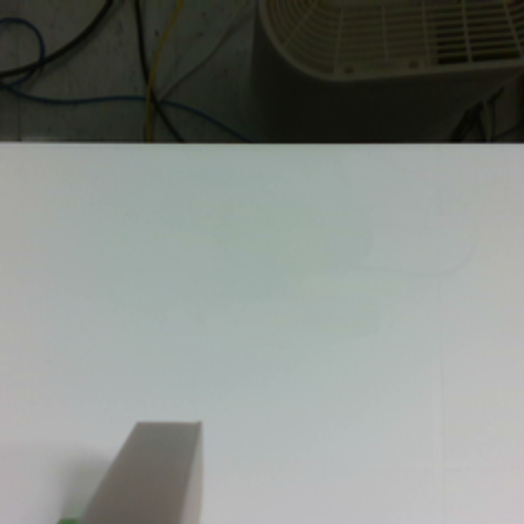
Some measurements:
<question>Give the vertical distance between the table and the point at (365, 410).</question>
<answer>Its height is 0 millimeters.</answer>
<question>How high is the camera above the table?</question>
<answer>The camera is at 327 millimeters.</answer>
